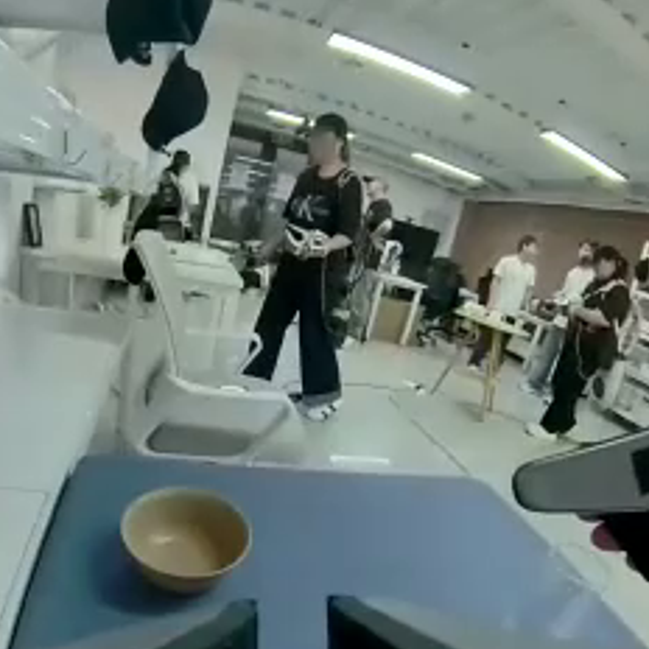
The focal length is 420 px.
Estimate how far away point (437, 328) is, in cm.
467.1
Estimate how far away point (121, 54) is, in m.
0.384
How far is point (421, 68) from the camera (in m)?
2.645
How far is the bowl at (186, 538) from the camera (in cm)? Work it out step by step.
Actual span: about 10.1 cm
Opposite edges: (152, 493), (218, 577)
Apparent span = sqrt((218 - 152)^2 + (577 - 493)^2) = 107 px
Distance from the camera = focal length * actual span / apparent span = 420 * 10.1 / 107 = 39.6 cm
